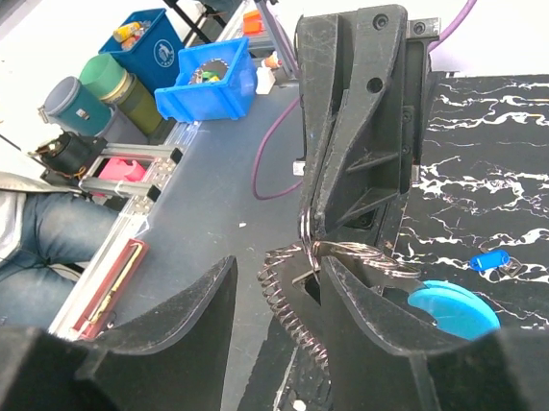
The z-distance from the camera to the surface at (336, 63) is 197 mm.
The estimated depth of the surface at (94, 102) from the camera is 2059 mm.
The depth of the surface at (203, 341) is 84 mm.
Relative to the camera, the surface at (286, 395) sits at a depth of 514 mm.
